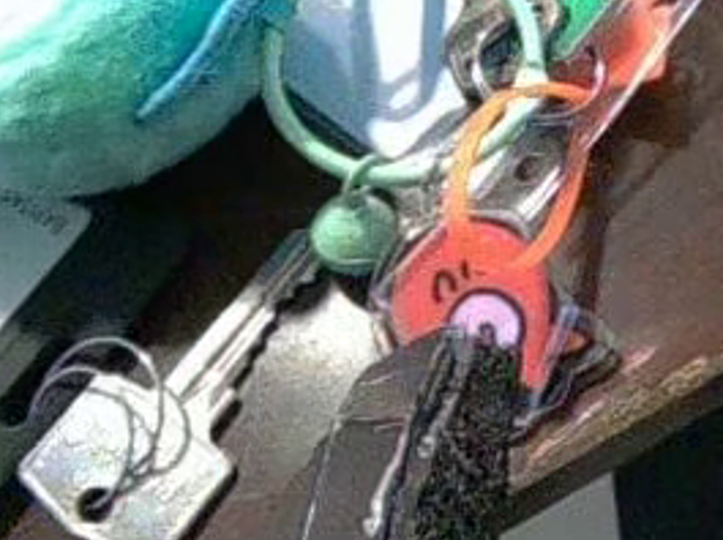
depth of the keys near [473, 118]: 15.9 centimetres
depth of the orange tag near [473, 298]: 14.5 centimetres
depth of point [233, 47]: 16.2 centimetres
depth of point [492, 527]: 9.5 centimetres
depth of point [290, 102]: 18.3 centimetres
depth of point [25, 167]: 16.2 centimetres
measured distance point [25, 167] to the keys near [473, 118]: 6.2 centimetres
range to point [721, 380]: 15.2 centimetres
